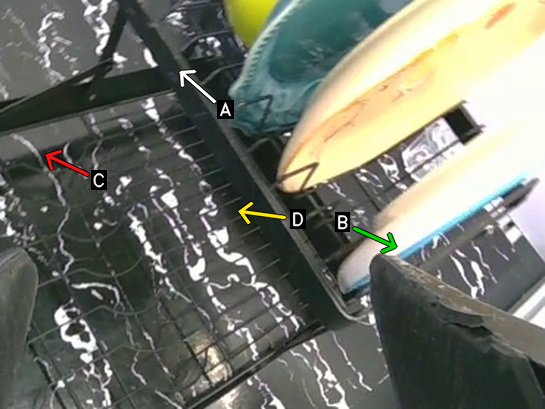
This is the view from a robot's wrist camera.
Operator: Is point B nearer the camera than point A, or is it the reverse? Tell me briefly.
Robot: Point B is the nearer one.
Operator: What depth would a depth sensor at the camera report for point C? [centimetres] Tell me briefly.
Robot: Depth: 51.1 cm.
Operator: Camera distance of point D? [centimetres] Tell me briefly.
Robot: It's 59.3 cm away.
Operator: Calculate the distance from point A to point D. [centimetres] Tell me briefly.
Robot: Close to 30.7 cm.
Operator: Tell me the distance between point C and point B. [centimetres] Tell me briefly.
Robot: About 37.5 cm apart.
